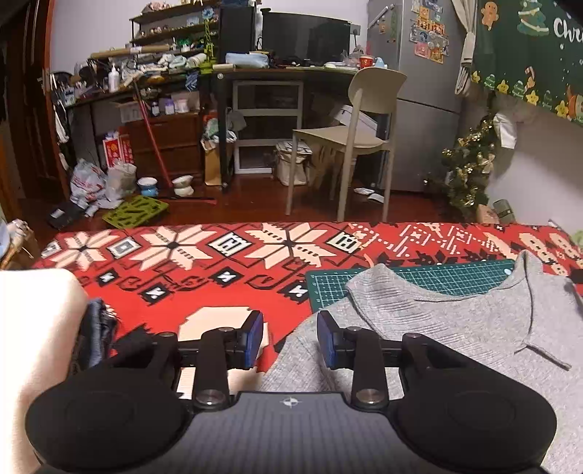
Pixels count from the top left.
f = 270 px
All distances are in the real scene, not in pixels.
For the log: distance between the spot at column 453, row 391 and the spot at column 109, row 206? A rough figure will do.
6 feet.

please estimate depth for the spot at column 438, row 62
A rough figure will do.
4 feet.

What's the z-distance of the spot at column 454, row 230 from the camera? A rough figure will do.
1 foot.

